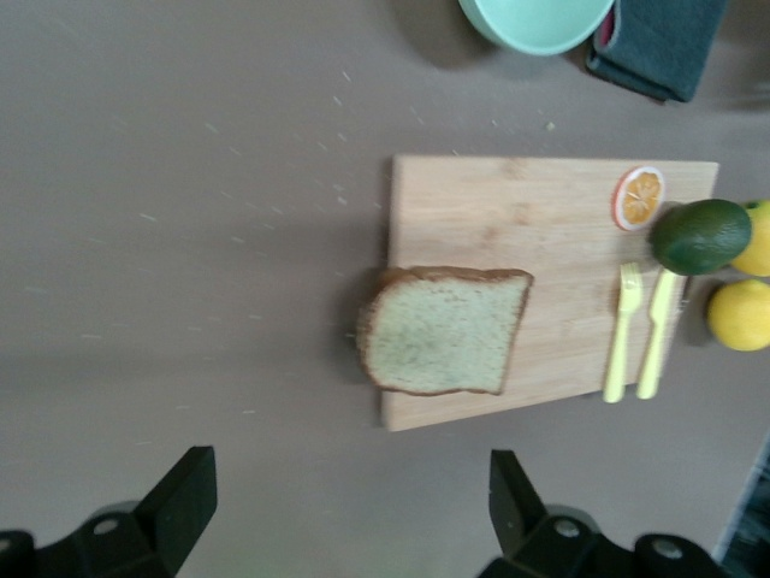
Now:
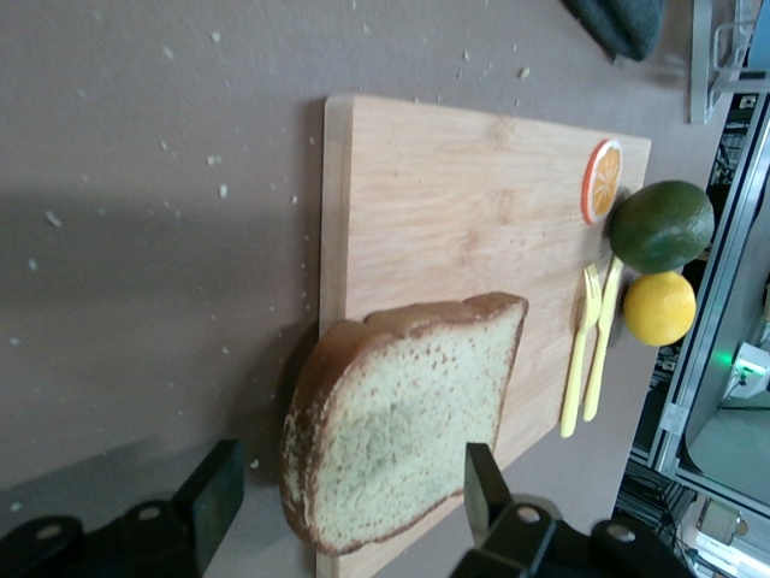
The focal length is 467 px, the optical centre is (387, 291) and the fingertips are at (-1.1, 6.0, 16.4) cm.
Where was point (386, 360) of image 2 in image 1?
[411, 289]
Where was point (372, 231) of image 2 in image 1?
[414, 223]
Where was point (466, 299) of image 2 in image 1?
[488, 269]
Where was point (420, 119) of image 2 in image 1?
[446, 164]
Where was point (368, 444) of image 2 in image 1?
[401, 333]
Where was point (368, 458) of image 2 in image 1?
[401, 341]
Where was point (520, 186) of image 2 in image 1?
[536, 201]
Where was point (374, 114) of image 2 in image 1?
[414, 164]
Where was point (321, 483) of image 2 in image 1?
[371, 343]
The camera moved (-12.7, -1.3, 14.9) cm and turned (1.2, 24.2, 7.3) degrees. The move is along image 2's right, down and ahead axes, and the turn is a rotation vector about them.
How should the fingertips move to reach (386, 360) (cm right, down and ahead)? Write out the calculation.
In image 1: (411, 289)
Lens distortion: small
Without the rotation = (411, 289) rotated by (-1.2, -24.2, -7.3) degrees = (206, 309)
Shift in x = 206 − 386 = -180 px
Pixels from centre = 206 − 387 = -181 px
Depth = (focal length × move right − pixels from centre × move ahead) ÷ shift = (467 × (-12.7) − (-181) × 14.9) ÷ (-180) = (-5930.9 − (-2696.9)) ÷ (-180) = -3234 ÷ (-180) = 18.0 cm
Right of the camera = (x − centre x) × depth ÷ focal length = (386 − 387) × 18.0 ÷ 467 = 0.0 cm
Down from the camera = (y − centre y) × depth ÷ focal length = (360 − 291) × 18.0 ÷ 467 = 2.7 cm
Offset = (right, down, depth) − fingertips = (0.0, 2.7, 18.0) − (-1.1, 6.0, 16.4) = (1.1, -3.3, 1.6) cm
Between the fingers? no
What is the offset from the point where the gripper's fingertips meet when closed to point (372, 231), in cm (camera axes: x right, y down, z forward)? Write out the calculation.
In image 1: (414, 223)
Lens distortion: small
Without the rotation = (414, 223) rotated by (-1.2, -24.2, -7.3) degrees = (200, 239)
Shift in x = 200 − 372 = -172 px
Pixels from centre = 200 − 387 = -187 px
Depth = (focal length × move right − pixels from centre × move ahead) ÷ shift = (467 × (-12.7) − (-187) × 14.9) ÷ (-172) = (-5930.9 − (-2786.3)) ÷ (-172) = -3144.6 ÷ (-172) = 18.3 cm
Right of the camera = (x − centre x) × depth ÷ focal length = (372 − 387) × 18.3 ÷ 467 = -0.6 cm
Down from the camera = (y − centre y) × depth ÷ focal length = (231 − 291) × 18.3 ÷ 467 = -2.4 cm
Offset = (right, down, depth) − fingertips = (-0.6, -2.4, 18.3) − (-1.1, 6.0, 16.4) = (0.5, -8.4, 1.9) cm
Between the fingers? no
